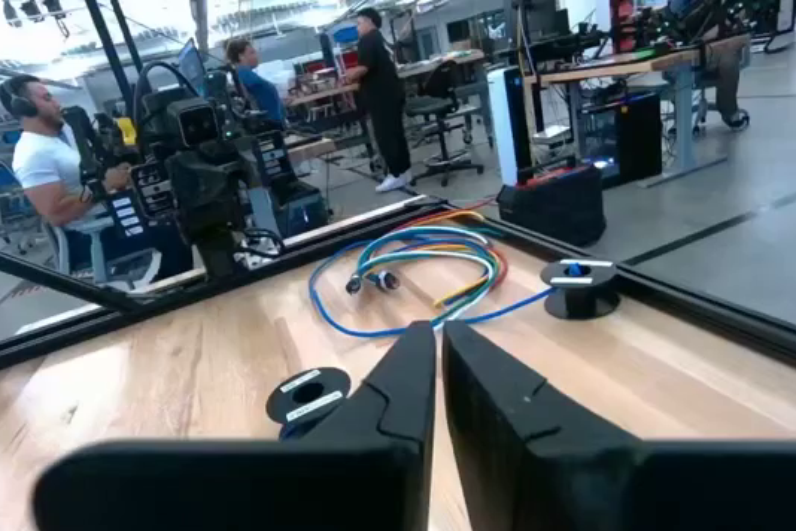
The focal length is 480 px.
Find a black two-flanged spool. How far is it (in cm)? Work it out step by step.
Pixel: (583, 299)
Edges: (577, 260), (583, 317)
Span in pixels = √((583 − 577)² + (317 − 260)²) = 57 px
True span ≈ 5.6 cm
Distance from the camera = focal length × true span / span in pixels = 480 × 5.6 / 57 = 47.2 cm
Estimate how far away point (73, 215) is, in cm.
216.7
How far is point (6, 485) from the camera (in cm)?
40.9
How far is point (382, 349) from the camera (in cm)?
46.9
